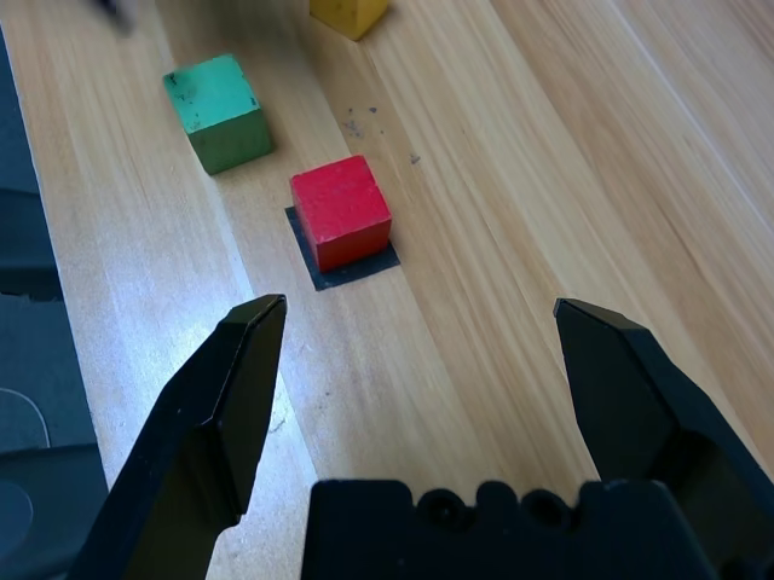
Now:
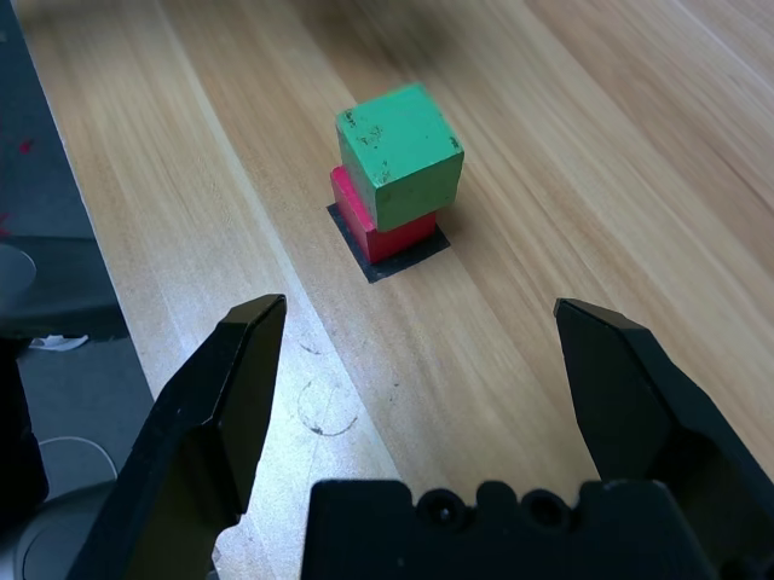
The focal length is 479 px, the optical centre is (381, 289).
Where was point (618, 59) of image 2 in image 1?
[587, 104]
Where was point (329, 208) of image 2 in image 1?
[287, 210]
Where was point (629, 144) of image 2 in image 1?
[584, 189]
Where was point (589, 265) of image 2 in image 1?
[528, 300]
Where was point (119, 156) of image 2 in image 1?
[78, 123]
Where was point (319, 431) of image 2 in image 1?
hidden
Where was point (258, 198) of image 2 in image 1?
[217, 189]
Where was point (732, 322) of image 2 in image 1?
hidden
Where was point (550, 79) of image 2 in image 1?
[521, 112]
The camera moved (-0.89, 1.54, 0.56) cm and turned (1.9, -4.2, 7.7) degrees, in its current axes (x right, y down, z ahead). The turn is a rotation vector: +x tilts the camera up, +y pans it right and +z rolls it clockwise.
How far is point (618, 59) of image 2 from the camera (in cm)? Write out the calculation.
Same point in image 1: (587, 104)
Lens distortion: small
With the camera's turn undone = (587, 104) rotated by (-1.9, 4.2, -7.7) degrees = (600, 88)
Parallax in y = 88 - 59 = 29 px
Pixels from centre = 88 - 289 = -201 px
Depth = (focal length × move down - pixels from centre × move ahead) / parallax = (479 × 1.54 - (-201) × 0.56) / 29 = (737.66 - (-112.56)) / 29 = 850.22 / 29 = 29.3 cm
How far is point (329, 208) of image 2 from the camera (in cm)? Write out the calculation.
Same point in image 1: (287, 210)
Lens distortion: small
With the camera's turn undone = (287, 210) rotated by (-1.9, 4.2, -7.7) degrees = (315, 238)
Parallax in y = 238 - 208 = 30 px
Pixels from centre = 238 - 289 = -51 px
Depth = (focal length × move down - pixels from centre × move ahead) / parallax = (479 × 1.54 - (-51) × 0.56) / 30 = (737.66 - (-28.56)) / 30 = 766.22 / 30 = 25.5 cm
